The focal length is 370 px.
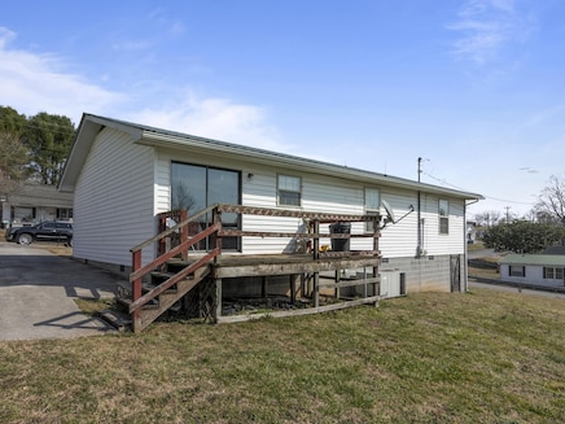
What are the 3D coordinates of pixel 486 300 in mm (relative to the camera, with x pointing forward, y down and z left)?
(12843, 3165, -7291)

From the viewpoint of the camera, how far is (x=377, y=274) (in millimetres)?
9553

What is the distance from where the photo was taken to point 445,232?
1608 cm

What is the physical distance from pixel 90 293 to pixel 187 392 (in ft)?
17.1

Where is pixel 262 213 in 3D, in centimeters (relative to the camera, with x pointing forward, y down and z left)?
(734, 5, 38)

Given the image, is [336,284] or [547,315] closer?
[336,284]

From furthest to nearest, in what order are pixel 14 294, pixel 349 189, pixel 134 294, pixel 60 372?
pixel 349 189
pixel 14 294
pixel 134 294
pixel 60 372

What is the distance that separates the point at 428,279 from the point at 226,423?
1332 centimetres

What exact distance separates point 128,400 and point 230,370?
1266 mm

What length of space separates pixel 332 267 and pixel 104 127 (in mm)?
8198

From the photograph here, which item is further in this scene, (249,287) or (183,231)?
(249,287)

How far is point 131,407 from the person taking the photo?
3541 mm

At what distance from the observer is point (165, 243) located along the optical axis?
7636 millimetres

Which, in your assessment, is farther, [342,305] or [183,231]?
[342,305]

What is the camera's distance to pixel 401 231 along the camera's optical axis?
13864mm

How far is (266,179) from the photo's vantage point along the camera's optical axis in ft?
32.8

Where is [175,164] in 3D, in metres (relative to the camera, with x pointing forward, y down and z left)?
(8.58, -1.06, 2.40)

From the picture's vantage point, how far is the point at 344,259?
8.62 meters

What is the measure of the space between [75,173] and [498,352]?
15.3 metres

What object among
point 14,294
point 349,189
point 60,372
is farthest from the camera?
point 349,189

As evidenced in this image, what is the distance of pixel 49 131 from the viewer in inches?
1586

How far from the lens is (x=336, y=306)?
328 inches

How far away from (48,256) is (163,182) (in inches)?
399
